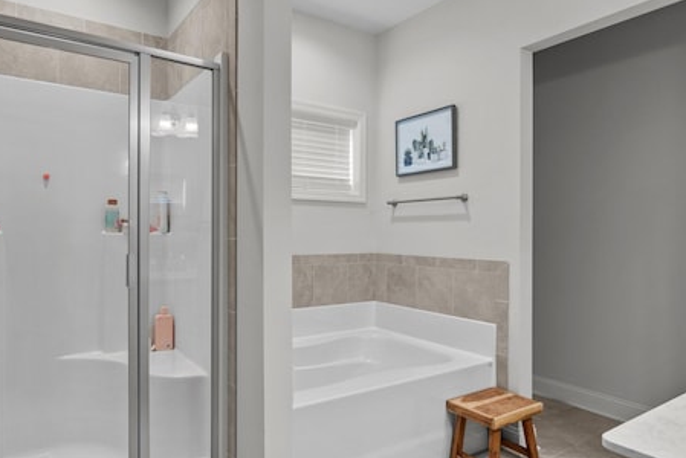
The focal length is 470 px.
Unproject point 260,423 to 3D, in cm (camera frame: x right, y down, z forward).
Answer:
(-30, 71, 165)

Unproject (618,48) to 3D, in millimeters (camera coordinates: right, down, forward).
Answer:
(1698, -1129, 3118)

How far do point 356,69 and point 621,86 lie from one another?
169cm

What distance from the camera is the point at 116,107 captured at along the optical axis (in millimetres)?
1771

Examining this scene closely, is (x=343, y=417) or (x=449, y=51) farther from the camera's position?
(x=449, y=51)

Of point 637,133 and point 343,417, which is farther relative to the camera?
point 637,133

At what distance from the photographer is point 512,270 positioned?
2.68 metres

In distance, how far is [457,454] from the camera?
242 cm

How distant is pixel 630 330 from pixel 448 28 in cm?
221

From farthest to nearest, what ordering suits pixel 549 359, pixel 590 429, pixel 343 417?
pixel 549 359, pixel 590 429, pixel 343 417

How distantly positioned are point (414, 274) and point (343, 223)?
2.03 feet

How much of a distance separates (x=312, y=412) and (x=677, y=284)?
7.49 feet

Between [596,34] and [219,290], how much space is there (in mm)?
2941

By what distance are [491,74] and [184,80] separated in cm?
183

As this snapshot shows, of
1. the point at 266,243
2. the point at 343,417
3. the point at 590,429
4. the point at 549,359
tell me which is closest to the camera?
the point at 266,243

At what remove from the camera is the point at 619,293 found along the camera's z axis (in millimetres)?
3114

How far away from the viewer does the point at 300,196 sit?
3.18 meters

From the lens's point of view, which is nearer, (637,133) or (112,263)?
(112,263)

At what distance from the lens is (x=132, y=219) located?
1730 millimetres

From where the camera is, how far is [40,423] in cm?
185

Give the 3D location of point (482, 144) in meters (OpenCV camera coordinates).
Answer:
(0.81, -0.50, 2.88)

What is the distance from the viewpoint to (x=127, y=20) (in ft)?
8.19

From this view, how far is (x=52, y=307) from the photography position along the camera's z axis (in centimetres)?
198
